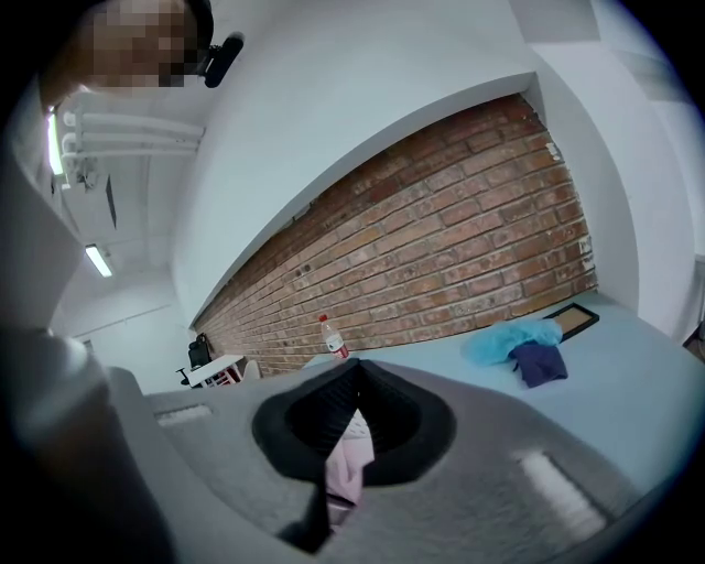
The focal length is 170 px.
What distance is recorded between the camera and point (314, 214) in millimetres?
675

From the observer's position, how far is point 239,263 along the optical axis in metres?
0.901

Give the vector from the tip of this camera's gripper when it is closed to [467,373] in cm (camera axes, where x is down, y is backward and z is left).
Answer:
(18.8, -22.8, -28.7)

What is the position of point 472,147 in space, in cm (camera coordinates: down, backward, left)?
(-39.7, -36.7, -35.5)

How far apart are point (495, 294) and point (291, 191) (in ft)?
2.510

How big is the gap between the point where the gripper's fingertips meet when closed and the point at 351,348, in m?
0.689

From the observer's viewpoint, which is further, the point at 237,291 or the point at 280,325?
the point at 237,291

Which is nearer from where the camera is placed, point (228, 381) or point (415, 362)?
point (415, 362)

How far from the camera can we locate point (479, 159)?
0.368 meters

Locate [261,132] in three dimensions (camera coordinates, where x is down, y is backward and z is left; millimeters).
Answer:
(-658, -555, 426)

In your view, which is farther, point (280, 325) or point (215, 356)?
point (215, 356)

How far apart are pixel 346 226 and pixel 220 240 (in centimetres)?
87.7

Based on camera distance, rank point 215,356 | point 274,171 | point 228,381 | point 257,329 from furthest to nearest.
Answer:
point 215,356 > point 228,381 > point 257,329 > point 274,171

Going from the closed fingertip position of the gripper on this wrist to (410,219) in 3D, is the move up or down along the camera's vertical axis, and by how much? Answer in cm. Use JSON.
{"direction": "up", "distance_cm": 24.0}

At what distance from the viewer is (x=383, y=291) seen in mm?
607

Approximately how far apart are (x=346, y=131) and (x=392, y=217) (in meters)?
0.306

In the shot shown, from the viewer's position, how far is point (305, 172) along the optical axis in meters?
0.491

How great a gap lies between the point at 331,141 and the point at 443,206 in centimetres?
40.0

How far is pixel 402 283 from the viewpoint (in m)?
0.569

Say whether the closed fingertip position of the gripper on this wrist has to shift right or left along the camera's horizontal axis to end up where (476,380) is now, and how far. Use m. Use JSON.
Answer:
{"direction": "right", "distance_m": 0.289}

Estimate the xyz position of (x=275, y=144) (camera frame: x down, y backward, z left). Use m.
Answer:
(-0.532, -0.527, 0.318)

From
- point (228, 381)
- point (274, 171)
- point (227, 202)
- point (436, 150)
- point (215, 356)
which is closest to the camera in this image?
point (436, 150)

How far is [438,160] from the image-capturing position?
42.4 centimetres

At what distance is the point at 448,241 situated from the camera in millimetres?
470

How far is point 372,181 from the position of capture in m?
0.533

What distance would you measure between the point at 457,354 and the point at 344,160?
67.1cm

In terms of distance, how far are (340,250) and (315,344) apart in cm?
53.1
